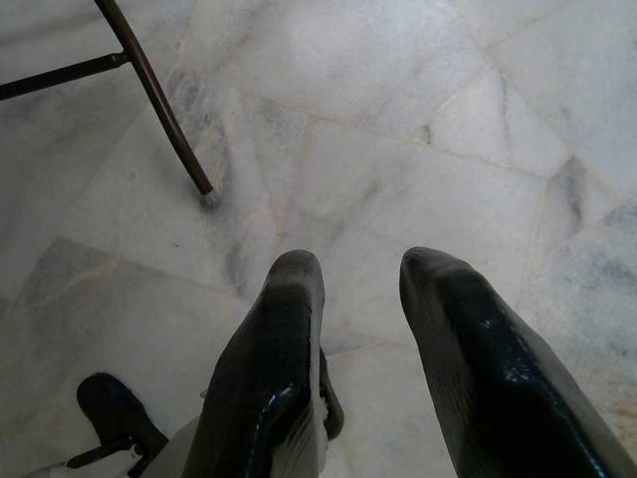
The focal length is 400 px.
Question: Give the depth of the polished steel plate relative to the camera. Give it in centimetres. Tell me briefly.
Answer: I don't see the polished steel plate anywhere in the frame.

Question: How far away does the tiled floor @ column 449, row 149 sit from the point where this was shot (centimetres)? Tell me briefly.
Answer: The tiled floor @ column 449, row 149 is at a depth of 66 cm.

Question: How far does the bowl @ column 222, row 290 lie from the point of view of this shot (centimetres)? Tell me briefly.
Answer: I don't see the bowl anywhere in the frame.

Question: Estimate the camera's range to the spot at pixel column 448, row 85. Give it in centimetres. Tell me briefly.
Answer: The spot at pixel column 448, row 85 lies at roughly 67 cm from the camera.

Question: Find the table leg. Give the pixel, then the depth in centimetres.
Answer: column 160, row 101, 56 cm

